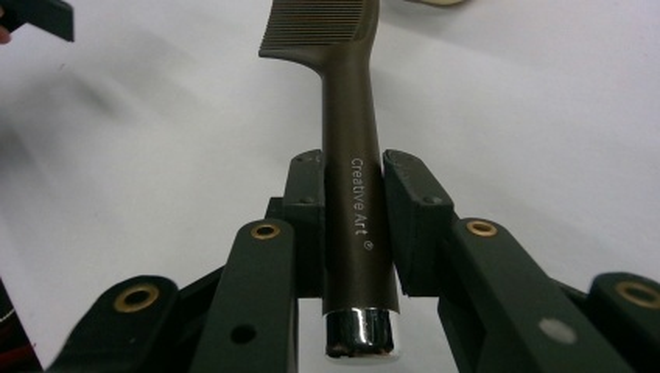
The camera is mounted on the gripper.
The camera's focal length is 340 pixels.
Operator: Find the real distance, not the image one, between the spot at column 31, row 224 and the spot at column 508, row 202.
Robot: 312 millimetres
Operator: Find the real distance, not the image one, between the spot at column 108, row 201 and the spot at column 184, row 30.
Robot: 188 millimetres
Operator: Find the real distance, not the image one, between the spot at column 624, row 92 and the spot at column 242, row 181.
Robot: 221 millimetres
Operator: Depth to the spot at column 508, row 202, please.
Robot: 165 millimetres
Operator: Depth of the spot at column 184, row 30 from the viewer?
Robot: 328 millimetres
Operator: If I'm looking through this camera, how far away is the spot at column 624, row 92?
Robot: 180 millimetres
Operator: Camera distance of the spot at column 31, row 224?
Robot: 242 millimetres
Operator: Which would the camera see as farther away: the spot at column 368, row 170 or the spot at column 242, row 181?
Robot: The spot at column 242, row 181
